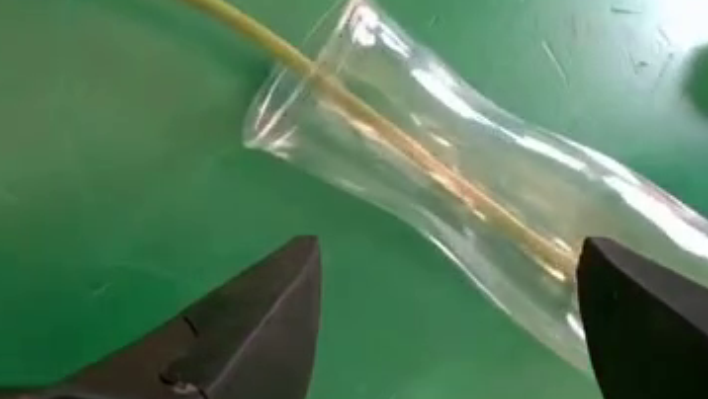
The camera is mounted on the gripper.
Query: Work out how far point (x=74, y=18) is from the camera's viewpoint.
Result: The depth is 0.155 m.
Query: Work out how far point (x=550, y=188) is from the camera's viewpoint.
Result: The depth is 0.216 m.
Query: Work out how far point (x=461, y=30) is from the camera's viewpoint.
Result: The depth is 0.210 m.
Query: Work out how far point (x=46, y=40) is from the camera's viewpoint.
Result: The depth is 0.152 m.
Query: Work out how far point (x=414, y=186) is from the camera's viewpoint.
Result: The depth is 0.194 m.
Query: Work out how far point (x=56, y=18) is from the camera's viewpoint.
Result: The depth is 0.153 m.
